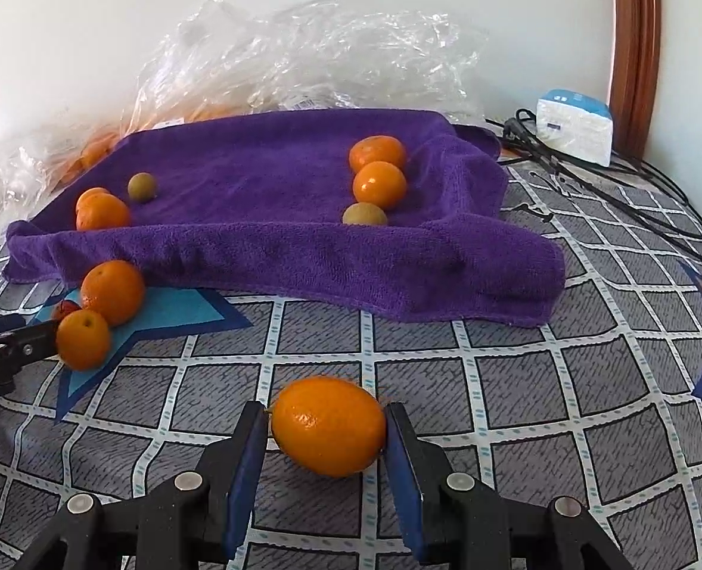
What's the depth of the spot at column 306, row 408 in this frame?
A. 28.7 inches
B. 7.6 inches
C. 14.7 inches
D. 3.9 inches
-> D
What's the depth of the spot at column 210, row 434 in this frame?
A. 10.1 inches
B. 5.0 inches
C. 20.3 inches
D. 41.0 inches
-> B
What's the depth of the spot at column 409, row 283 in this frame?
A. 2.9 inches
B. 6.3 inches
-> B
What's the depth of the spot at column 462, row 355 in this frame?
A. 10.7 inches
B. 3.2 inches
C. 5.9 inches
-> C
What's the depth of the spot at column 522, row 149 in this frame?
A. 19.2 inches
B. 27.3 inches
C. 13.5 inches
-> C
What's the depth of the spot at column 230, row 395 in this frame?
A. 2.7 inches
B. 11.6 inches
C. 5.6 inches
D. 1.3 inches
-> C
